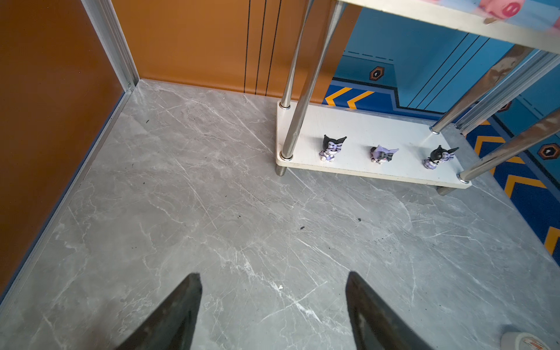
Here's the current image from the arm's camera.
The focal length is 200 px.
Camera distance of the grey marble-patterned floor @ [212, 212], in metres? 0.406 m.
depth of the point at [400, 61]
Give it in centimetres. 59.3 cm.
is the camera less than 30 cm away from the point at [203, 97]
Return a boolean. False
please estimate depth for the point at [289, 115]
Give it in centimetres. 50.7 cm.
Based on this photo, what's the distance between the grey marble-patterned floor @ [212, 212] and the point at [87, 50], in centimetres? 45.4 cm.
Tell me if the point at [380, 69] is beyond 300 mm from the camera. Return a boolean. True
